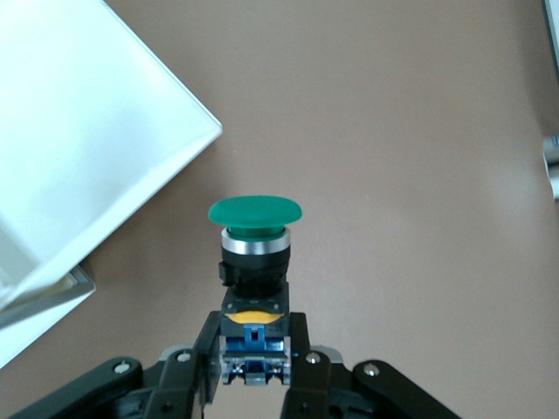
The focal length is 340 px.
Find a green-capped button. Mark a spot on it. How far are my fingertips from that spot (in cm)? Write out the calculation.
Where the fingertips would meet: at (259, 333), depth ≈ 16.4 cm
Green-capped button: at (255, 217), depth ≈ 13.7 cm
Forward = object depth − fingertip depth = 13.7 − 16.4 = -2.7 cm
Right of the fingertips ≈ 0.0 cm
Down from the fingertips ≈ -5.7 cm
Distance = √(forward² + right² + down²) = √((-2.7)² + 0.0² + (-5.7)²) = 6.3 cm
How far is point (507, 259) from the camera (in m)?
0.412
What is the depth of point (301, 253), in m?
0.396
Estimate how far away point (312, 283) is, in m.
0.396
